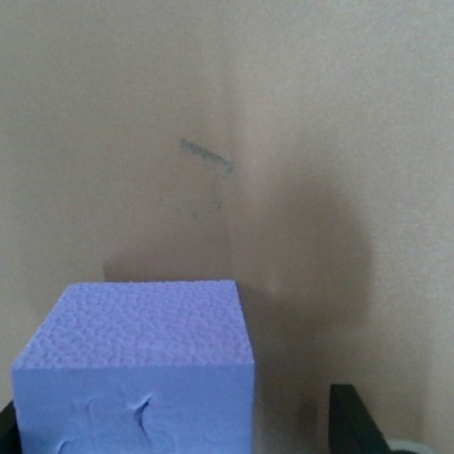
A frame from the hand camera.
Prompt: what in-plane offset gets the end effector aligned with the purple block at (134, 374) in the wrist cam view
Response: Left by 1.0cm, up by 3.4cm.

